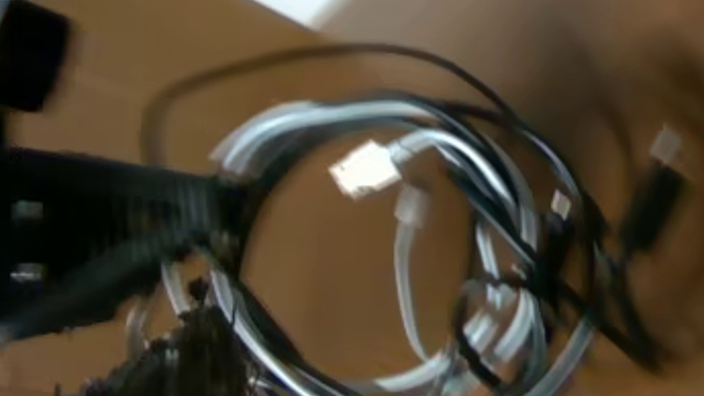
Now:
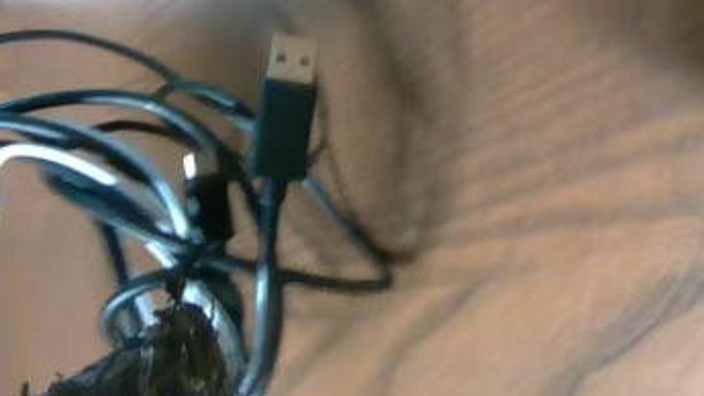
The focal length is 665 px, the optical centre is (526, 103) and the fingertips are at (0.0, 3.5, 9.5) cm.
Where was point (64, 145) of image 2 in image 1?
[474, 147]
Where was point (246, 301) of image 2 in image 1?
[563, 326]
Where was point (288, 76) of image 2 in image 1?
[670, 163]
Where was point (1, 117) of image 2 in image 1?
[448, 105]
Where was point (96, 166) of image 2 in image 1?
[491, 172]
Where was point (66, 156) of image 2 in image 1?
[473, 155]
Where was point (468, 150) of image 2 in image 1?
out of view
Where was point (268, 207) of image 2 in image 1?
[613, 262]
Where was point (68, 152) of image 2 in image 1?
[475, 153]
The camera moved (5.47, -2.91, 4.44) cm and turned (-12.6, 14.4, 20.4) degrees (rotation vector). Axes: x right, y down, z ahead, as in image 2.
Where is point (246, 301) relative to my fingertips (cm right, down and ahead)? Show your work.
In image 1: (563, 326)
Lens distortion: small
Corrected for the turn = (563, 326) rotated by (12.6, -14.4, -20.4) degrees = (447, 179)
Shift in x = 447 - 246 = 201 px
Pixels from centre = 447 - 526 = -79 px
Depth = (focal length * move right - pixels from centre * move ahead) / shift = (665 * 5.47 - (-79) * 4.44) / 201 = (3637.55 - (-350.76)) / 201 = 3988.31 / 201 = 19.8 cm
Right of the camera = (x - centre x) * depth / focal length = (246 - 526) * 19.8 / 665 = -8.3 cm
Down from the camera = (y - centre y) * depth / focal length = (301 - 103) * 19.8 / 665 = 5.9 cm
From the fingertips = (right, down, depth) - fingertips = (-8.3, 5.9, 19.8) - (0.0, 3.5, 9.5) = (-8.3, 2.4, 10.3) cm
Between the fingers? no
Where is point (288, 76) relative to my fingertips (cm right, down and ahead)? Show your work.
In image 1: (670, 163)
Lens distortion: small
Corrected for the turn = (670, 163) rotated by (12.6, -14.4, -20.4) degrees = (490, -5)
Shift in x = 490 - 288 = 202 px
Pixels from centre = 490 - 526 = -36 px
Depth = (focal length * move right - pixels from centre * move ahead) / shift = (665 * 5.47 - (-36) * 4.44) / 202 = (3637.55 - (-159.84)) / 202 = 3797.39 / 202 = 18.8 cm
Right of the camera = (x - centre x) * depth / focal length = (288 - 526) * 18.8 / 665 = -6.7 cm
Down from the camera = (y - centre y) * depth / focal length = (76 - 103) * 18.8 / 665 = -0.8 cm
From the fingertips = (right, down, depth) - fingertips = (-6.7, -0.8, 18.8) - (0.0, 3.5, 9.5) = (-6.7, -4.3, 9.3) cm
Between the fingers? no
